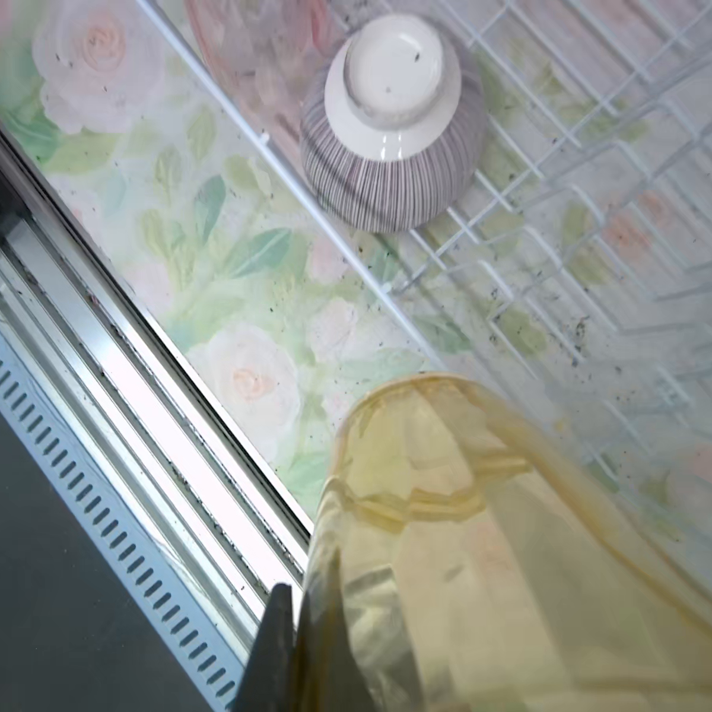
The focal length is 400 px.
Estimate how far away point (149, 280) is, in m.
0.30
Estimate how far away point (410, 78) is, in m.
0.20
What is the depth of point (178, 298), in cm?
29.9
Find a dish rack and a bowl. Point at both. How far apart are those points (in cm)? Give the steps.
Dish rack: pixel (649, 273), depth ≈ 25.4 cm
Bowl: pixel (393, 120), depth ≈ 19.7 cm
Offset in the image plane ≈ 18.6 cm
Depth offset = 25.4 − 19.7 = 5.7 cm
Distance = √(offset in the image plane² + depth offset²) = √(18.6² + 5.7²) = 19.5 cm
